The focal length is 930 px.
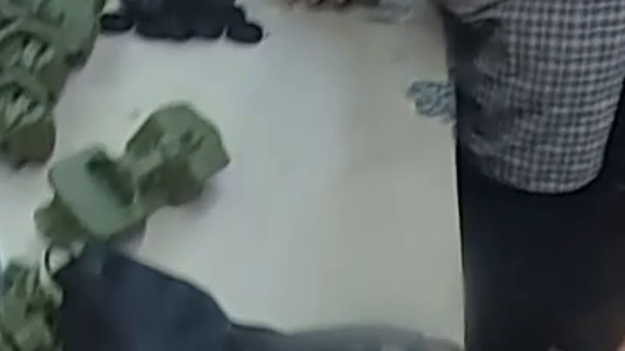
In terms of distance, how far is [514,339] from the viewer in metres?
1.527

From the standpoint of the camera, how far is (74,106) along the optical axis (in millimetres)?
982

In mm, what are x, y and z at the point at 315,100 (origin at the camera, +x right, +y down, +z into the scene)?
(2, -82, 1027)

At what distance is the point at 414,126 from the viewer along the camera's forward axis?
3.313 feet

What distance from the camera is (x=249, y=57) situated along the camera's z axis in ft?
3.490

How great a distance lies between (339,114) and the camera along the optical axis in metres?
1.025

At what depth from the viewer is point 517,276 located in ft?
4.944

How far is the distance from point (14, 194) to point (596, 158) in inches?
26.93

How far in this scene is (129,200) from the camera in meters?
0.790

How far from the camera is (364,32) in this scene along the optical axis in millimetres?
1132

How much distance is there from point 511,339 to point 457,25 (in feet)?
2.042

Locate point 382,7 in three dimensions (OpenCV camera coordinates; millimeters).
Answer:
(84, -208, 1179)

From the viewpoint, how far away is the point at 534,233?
1.521m

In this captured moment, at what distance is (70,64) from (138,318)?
0.455 m

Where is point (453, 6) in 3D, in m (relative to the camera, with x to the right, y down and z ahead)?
(0.161, -0.196, 1.116)

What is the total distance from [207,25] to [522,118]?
38.4 cm
